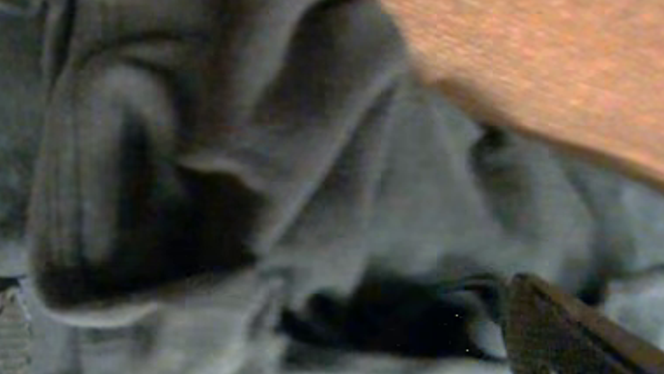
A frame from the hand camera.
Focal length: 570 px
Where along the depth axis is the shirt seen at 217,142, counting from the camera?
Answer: About 14.9 centimetres.
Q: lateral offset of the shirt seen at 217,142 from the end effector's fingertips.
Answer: 1.4 centimetres to the left.
